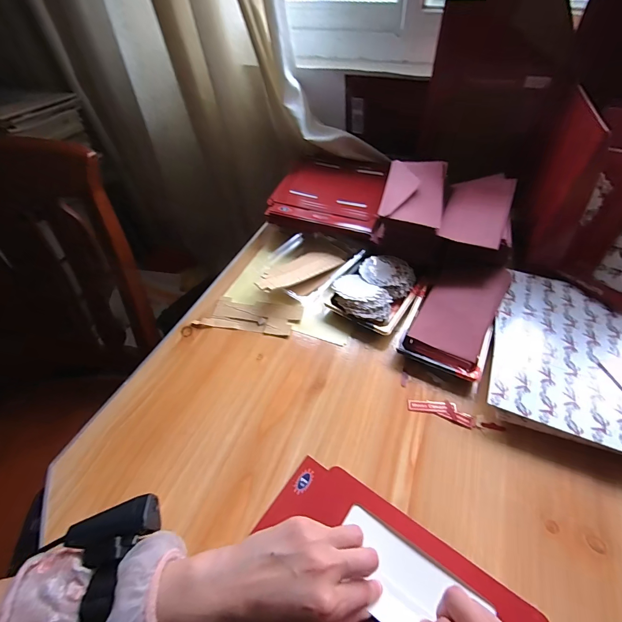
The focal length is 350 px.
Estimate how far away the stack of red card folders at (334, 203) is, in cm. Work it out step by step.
Endpoints: (269, 197), (378, 218)
Actual span: about 22.5 cm
Apparent span = sqrt((378 - 269)^2 + (218 - 197)^2) = 111 px
Depth = focal length * actual span / apparent span = 350 * 22.5 / 111 = 70.9 cm
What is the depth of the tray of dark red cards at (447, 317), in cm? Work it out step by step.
Endpoints: (502, 267), (460, 378)
Actual span: about 17.6 cm
Apparent span = sqrt((502 - 460)^2 + (378 - 267)^2) = 119 px
Depth = focal length * actual span / apparent span = 350 * 17.6 / 119 = 51.8 cm
